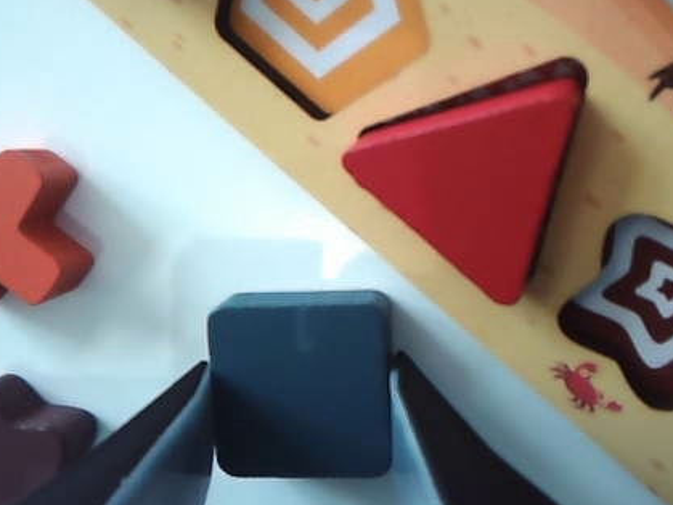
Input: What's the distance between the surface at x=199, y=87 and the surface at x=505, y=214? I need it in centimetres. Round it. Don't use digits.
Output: six centimetres
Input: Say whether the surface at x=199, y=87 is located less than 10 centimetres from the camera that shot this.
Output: nope
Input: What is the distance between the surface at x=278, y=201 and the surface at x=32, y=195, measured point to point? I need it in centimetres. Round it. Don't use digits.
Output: four centimetres
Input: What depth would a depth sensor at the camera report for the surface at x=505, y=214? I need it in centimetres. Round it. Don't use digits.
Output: eleven centimetres
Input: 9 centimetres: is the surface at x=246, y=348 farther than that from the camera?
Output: yep
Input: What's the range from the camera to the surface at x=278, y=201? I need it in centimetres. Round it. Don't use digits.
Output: fourteen centimetres
